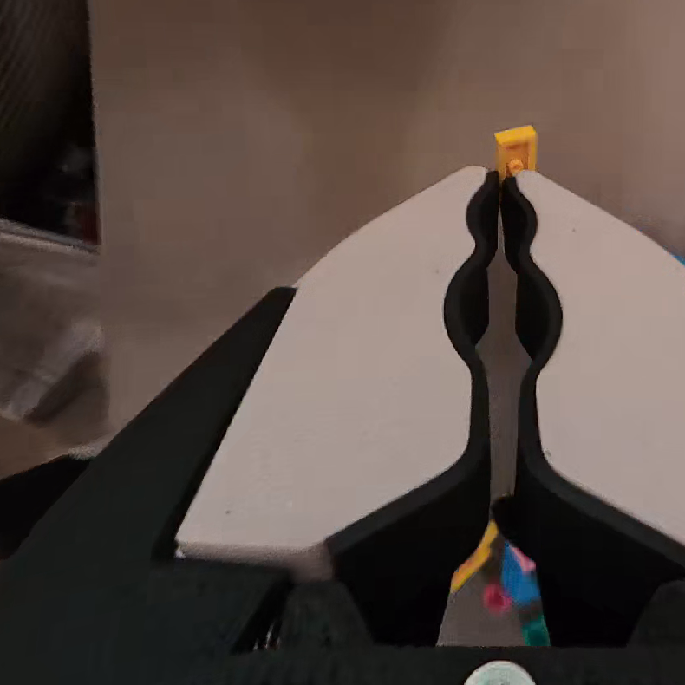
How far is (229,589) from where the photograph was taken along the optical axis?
70 mm

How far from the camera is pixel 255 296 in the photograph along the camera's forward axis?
23.1cm

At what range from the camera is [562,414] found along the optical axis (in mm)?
76

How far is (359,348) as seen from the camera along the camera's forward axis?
0.09 meters

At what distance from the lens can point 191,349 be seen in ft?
0.82

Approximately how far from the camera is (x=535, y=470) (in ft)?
0.24
